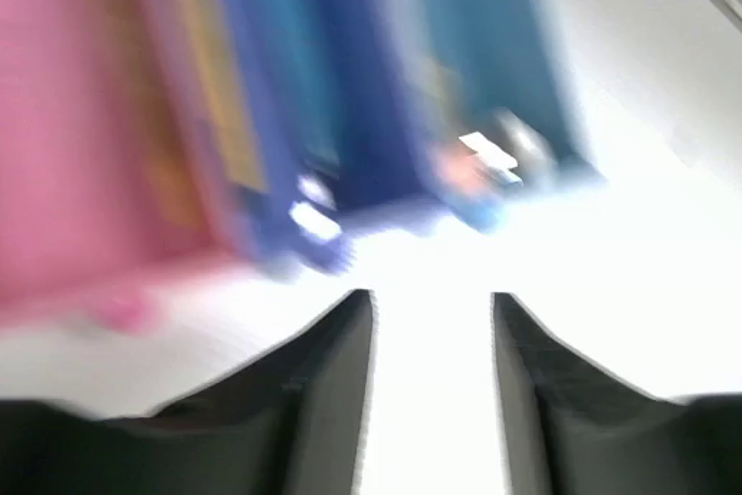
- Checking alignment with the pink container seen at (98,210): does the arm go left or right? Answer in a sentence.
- To grasp the pink container seen at (98,210), the jaws have to slide left.
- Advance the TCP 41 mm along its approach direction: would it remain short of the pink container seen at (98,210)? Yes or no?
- Yes
